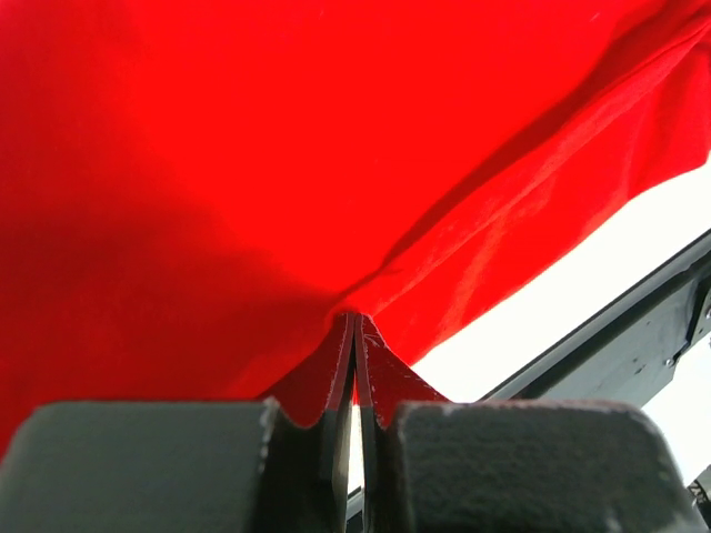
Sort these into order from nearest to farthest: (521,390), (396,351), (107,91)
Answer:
(107,91)
(396,351)
(521,390)

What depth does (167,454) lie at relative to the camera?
0.031m

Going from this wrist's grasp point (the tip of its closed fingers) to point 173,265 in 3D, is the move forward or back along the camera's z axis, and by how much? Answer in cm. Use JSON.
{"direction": "back", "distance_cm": 2.2}

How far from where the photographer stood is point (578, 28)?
167 millimetres

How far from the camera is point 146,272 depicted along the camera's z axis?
0.125 meters

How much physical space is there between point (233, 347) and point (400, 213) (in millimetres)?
75

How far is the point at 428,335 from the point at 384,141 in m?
0.082

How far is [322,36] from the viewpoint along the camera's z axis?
0.122 metres

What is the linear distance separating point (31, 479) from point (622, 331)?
0.350 m

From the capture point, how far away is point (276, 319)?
0.488ft

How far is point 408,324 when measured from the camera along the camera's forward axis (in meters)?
0.178

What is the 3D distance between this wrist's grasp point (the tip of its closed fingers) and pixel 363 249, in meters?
0.027

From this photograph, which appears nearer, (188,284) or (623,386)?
(188,284)

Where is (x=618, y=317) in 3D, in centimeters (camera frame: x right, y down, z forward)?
(18.1, 3.0, 30.1)

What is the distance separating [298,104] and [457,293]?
0.101 meters

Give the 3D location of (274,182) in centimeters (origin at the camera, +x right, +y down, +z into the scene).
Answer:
(-2.5, -2.7, 13.1)

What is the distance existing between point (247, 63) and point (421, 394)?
0.095m

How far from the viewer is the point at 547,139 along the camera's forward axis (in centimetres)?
17.5

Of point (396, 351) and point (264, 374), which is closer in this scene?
point (264, 374)

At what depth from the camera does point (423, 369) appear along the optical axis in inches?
8.13

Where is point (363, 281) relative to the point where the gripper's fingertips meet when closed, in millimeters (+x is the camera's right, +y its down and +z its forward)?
(4, -14, 12)

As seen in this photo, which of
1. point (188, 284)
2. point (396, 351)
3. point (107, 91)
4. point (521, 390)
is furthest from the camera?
point (521, 390)

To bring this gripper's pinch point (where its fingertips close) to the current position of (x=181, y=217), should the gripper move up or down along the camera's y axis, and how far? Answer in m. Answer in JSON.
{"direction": "up", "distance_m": 0.033}

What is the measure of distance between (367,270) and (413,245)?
0.068 feet

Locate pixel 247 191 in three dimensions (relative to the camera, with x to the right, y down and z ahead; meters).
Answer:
(-0.033, -0.024, 0.128)

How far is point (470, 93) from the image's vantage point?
0.511 feet

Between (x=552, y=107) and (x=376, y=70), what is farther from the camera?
(x=552, y=107)
